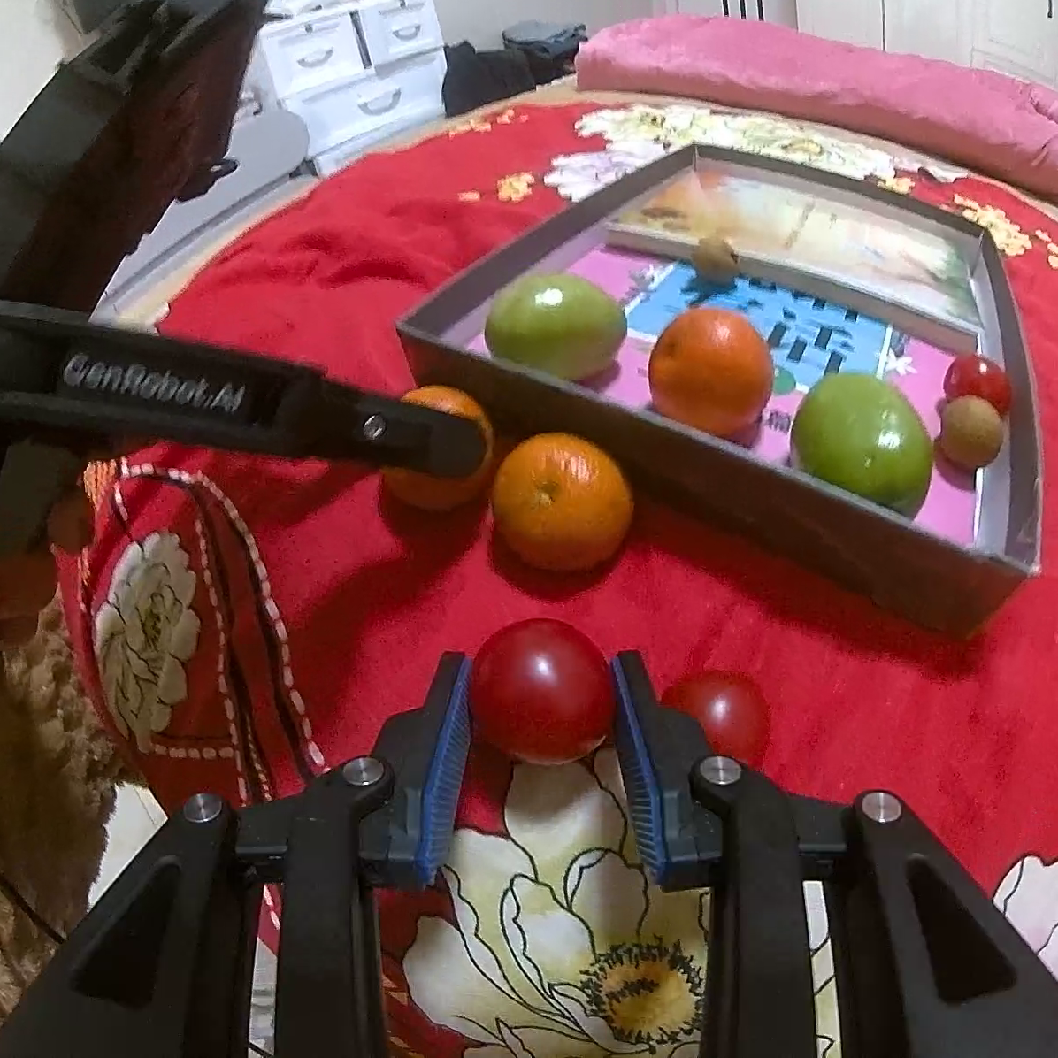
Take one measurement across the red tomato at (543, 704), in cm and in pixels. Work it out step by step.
Actual size ~ 3.1 cm
Edge pixels: (533, 618), (550, 764)
Size in pixels = sqrt((550 - 533)**2 + (764 - 618)**2) = 147 px
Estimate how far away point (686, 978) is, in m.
0.090
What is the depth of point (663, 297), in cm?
23.2
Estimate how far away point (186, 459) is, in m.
0.232
